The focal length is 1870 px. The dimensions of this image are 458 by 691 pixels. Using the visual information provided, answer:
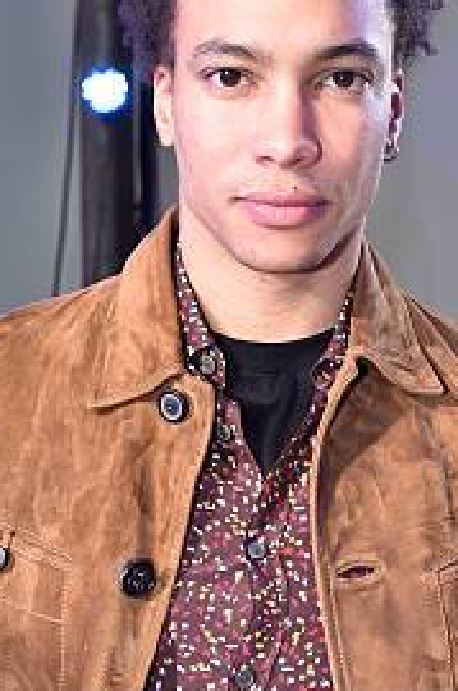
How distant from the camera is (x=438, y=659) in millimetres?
1438

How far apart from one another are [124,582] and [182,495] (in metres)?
0.08

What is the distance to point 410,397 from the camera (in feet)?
4.97

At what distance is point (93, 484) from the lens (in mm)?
1450

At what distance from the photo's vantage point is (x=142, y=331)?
1.49m

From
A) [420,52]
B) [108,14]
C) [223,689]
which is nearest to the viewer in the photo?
[223,689]

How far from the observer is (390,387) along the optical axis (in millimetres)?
1502

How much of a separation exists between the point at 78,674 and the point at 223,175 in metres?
0.39

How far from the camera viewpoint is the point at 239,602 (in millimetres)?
1391

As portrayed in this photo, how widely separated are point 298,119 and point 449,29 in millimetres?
2312

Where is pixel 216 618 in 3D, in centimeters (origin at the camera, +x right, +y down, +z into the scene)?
(-1, 20, 138)

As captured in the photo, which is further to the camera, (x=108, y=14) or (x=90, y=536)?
(x=108, y=14)

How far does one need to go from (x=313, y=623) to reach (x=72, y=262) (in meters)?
2.51

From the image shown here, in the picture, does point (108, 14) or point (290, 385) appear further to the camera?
point (108, 14)

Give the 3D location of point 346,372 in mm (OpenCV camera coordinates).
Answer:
(92, 21, 1460)

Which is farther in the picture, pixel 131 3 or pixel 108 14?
pixel 108 14

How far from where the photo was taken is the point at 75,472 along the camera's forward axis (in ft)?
4.80

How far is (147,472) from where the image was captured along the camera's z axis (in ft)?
4.73

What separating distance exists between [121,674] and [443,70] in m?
2.43

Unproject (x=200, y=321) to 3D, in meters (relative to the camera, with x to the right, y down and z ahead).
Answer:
(-0.02, -0.02, 1.50)

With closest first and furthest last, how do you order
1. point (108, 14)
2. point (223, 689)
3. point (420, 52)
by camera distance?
point (223, 689) < point (420, 52) < point (108, 14)

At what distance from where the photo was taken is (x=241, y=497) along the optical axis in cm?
142

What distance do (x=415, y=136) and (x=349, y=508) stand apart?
2.30 m
